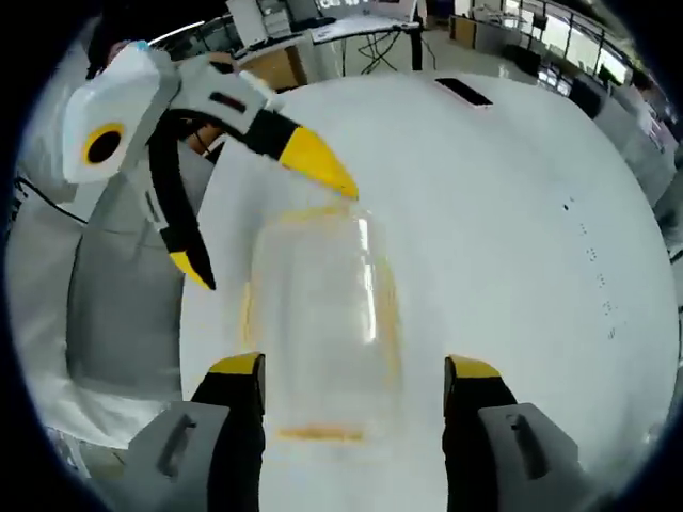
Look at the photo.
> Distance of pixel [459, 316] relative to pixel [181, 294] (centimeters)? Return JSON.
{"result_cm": 37.8}
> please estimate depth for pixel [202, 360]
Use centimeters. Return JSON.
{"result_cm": 21.7}
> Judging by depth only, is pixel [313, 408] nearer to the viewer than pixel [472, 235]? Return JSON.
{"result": true}
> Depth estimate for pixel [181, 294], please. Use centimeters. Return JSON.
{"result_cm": 27.7}
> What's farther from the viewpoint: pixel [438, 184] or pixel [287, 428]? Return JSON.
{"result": "pixel [438, 184]"}
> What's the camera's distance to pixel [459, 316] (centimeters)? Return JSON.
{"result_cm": 20.2}
